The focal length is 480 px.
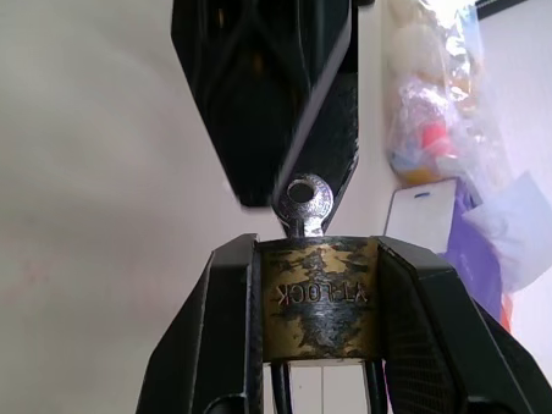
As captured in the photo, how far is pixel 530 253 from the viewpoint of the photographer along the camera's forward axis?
1.281 ft

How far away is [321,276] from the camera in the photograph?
0.293ft

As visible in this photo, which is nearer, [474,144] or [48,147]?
[48,147]

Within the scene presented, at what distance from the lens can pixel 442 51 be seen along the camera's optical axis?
451 mm

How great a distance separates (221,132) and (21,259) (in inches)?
3.92

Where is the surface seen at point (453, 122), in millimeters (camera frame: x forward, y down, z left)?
(420, -71, -150)

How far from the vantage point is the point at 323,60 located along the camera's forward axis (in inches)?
3.19

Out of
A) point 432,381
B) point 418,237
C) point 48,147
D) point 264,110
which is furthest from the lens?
point 418,237

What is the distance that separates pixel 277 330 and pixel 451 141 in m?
0.352

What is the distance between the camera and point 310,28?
7.9cm

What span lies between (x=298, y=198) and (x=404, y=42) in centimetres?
40.0

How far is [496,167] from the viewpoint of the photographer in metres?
0.482

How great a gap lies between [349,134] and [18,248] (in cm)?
11.1

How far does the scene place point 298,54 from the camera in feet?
0.265

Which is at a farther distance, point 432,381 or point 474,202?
point 474,202

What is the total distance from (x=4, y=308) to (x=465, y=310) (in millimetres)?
132

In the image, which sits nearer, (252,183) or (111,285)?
(252,183)

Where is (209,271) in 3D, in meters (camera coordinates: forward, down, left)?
(0.081, 0.011, 0.011)

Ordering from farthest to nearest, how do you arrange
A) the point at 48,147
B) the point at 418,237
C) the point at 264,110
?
the point at 418,237 → the point at 48,147 → the point at 264,110

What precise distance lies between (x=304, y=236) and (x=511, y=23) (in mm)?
841

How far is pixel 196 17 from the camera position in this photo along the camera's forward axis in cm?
8.4

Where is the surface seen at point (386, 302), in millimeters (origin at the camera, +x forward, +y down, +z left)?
(86, 17, -19)

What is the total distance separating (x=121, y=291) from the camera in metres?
0.175
